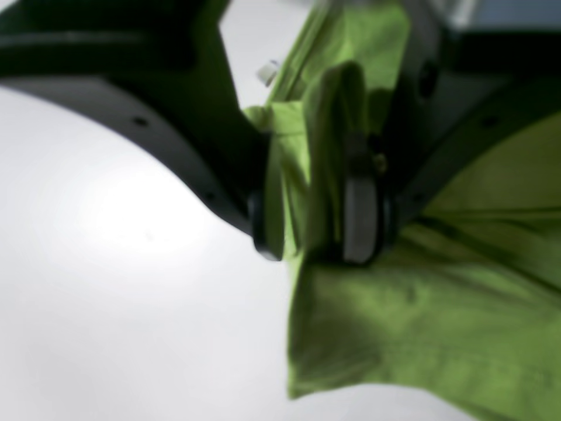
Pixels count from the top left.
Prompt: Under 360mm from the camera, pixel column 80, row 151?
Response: yes

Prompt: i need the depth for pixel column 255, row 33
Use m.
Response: 0.177

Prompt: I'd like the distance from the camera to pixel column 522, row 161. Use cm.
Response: 12.2

